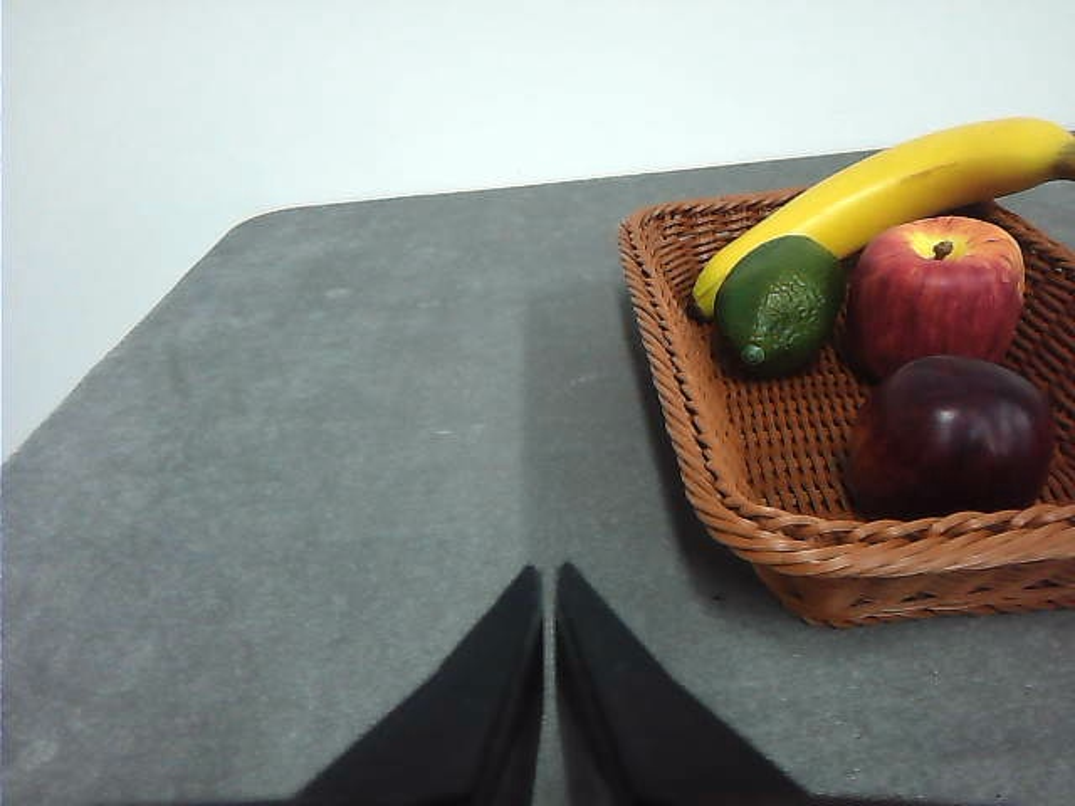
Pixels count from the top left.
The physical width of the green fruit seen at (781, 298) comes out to 53 mm.
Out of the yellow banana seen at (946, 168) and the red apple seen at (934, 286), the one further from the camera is the yellow banana.
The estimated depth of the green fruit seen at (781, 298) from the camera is 340 mm.
